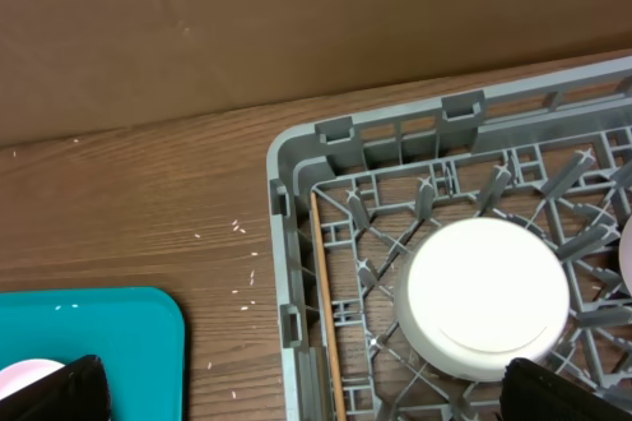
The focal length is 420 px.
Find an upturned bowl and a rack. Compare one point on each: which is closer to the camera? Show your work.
Upturned bowl: at (486, 300), depth ≈ 26.2 cm
Rack: at (320, 140), depth ≈ 33.3 cm
Comparison: 26.2 < 33.3
Answer: upturned bowl
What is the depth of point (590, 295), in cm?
32.7
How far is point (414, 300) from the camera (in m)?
0.274
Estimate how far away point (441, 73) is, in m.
0.410
